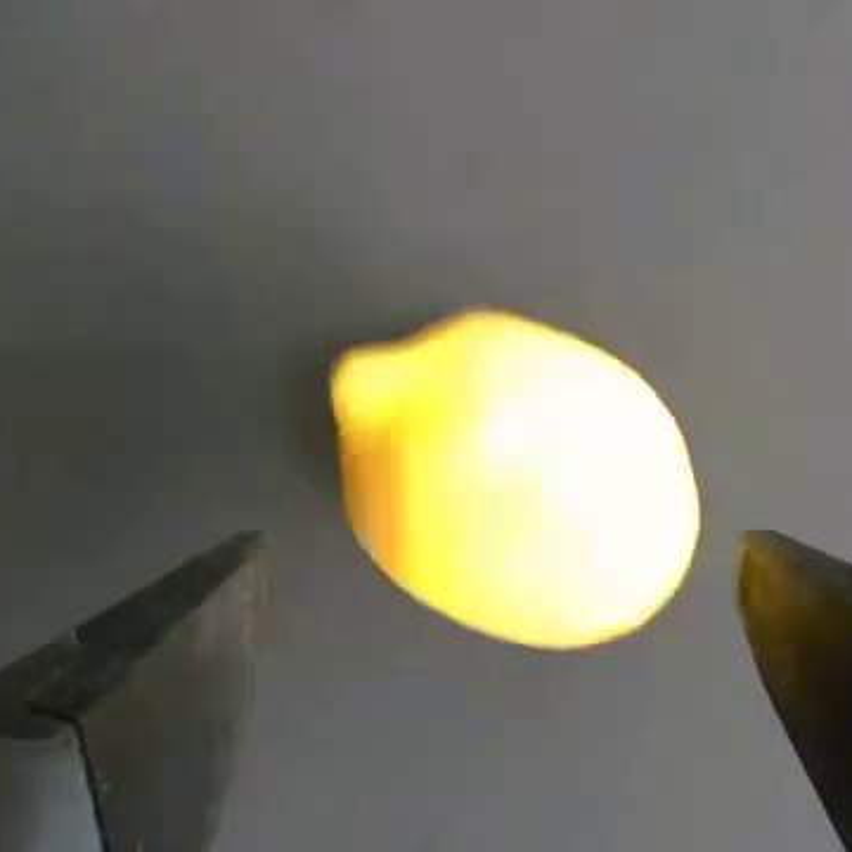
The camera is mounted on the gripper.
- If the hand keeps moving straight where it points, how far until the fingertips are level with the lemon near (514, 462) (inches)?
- 0.4 in
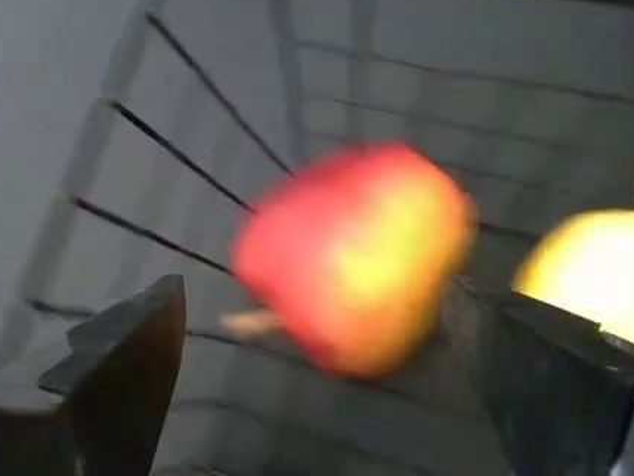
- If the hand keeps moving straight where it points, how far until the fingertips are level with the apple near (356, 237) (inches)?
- 1.8 in
